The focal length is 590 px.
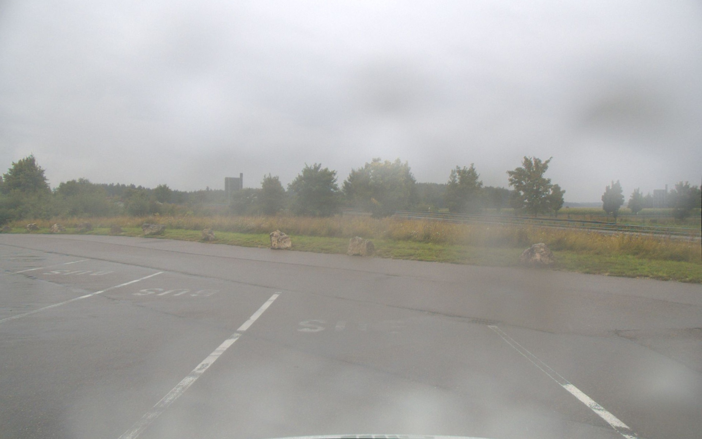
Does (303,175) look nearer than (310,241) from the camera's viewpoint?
No

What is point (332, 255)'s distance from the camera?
1982cm

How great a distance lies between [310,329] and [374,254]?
11.8m

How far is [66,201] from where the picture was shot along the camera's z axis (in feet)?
246

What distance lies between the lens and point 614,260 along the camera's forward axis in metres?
15.4

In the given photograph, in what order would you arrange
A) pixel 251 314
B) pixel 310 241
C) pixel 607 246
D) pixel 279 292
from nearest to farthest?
pixel 251 314
pixel 279 292
pixel 607 246
pixel 310 241

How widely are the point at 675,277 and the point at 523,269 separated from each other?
3503 millimetres

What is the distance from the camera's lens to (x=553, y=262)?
15.5 m

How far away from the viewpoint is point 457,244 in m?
20.2

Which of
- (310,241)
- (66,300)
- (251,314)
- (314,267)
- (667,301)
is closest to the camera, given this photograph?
(251,314)

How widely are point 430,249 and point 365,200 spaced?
3737 cm

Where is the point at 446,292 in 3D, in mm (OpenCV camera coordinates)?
(1796, 1452, 11757)

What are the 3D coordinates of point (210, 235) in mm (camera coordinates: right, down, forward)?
(-6709, 836, 26967)

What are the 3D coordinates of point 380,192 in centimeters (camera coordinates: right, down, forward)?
(220, -208, 5585)

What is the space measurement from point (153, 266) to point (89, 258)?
4.18 meters

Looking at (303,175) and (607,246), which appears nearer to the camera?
(607,246)

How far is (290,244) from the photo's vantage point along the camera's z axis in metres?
22.9

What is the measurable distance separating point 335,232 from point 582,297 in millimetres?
15266

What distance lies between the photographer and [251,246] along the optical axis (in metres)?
24.1

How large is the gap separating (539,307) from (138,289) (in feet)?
26.3

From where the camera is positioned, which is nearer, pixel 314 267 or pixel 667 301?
pixel 667 301

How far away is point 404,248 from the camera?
66.1 feet

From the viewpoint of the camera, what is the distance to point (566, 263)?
51.0 feet
